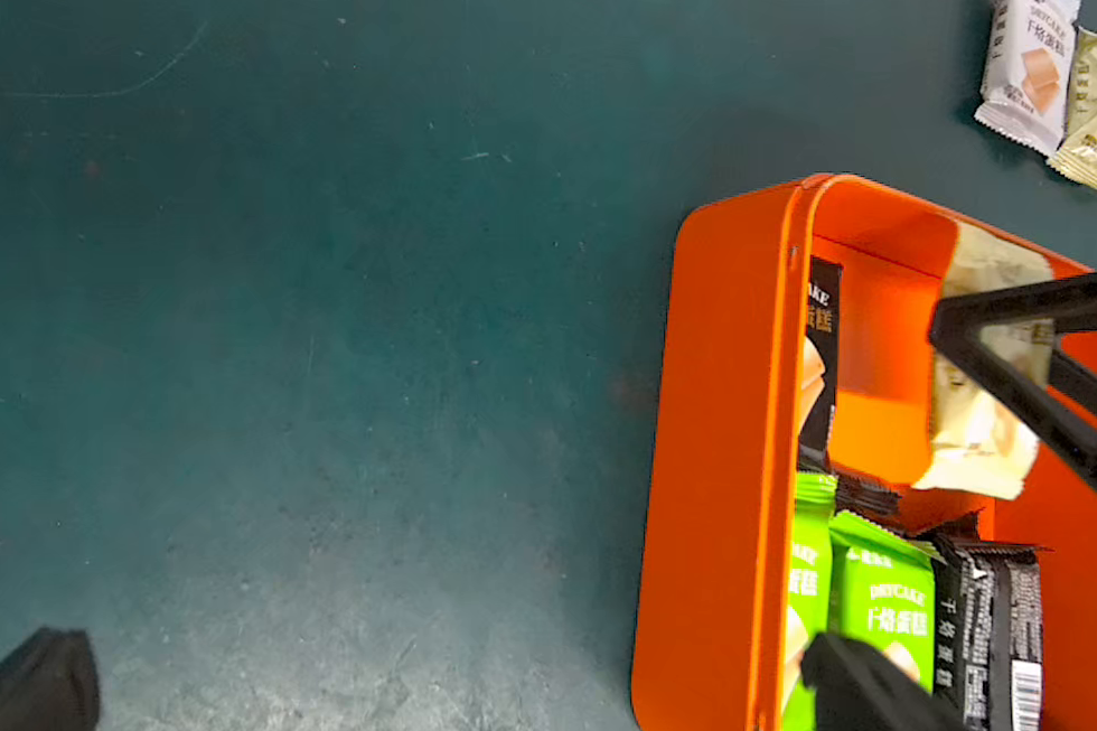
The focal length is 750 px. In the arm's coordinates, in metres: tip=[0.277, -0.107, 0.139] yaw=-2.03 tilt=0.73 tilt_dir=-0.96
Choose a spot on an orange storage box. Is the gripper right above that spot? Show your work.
Orange storage box: at (748, 242)
Spot straight below the gripper: (273, 523)
Error right in the image ~ 0.140 m
Error up in the image ~ 0.078 m
Image right, in the arm's axes = (cos(yaw), sin(yaw)) = (cos(-2.03), sin(-2.03)) = (-0.443, -0.896)
Image up, in the arm's axes = (-sin(yaw), cos(yaw)) = (0.896, -0.443)
Move = error right * image right + error up * image up = 0.140 * (-0.443, -0.896) + 0.078 * (0.896, -0.443) = (0.008, -0.160) m
New position = tip + move = (0.277, -0.107) + (0.008, -0.160) = (0.285, -0.267) m
Length of the move = sqrt(0.008**2 + (-0.160)**2) = 0.160 m
Lined up (within 0.02 m)? 0.160 >= 0.02, so no
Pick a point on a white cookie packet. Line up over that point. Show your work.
White cookie packet: at (1032, 22)
Spot straight below the gripper: (273, 523)
Error right in the image ~ 0.350 m
Error up in the image ~ 0.197 m
Image right, in the arm's axes = (cos(yaw), sin(yaw)) = (cos(-2.03), sin(-2.03)) = (-0.443, -0.896)
Image up, in the arm's axes = (-sin(yaw), cos(yaw)) = (0.896, -0.443)
Move = error right * image right + error up * image up = 0.350 * (-0.443, -0.896) + 0.197 * (0.896, -0.443) = (0.021, -0.401) m
New position = tip + move = (0.277, -0.107) + (0.021, -0.401) = (0.298, -0.508) m
Length of the move = sqrt(0.021**2 + (-0.401)**2) = 0.402 m
Lined up already (within 0.02 m)? 0.402 >= 0.02, so no
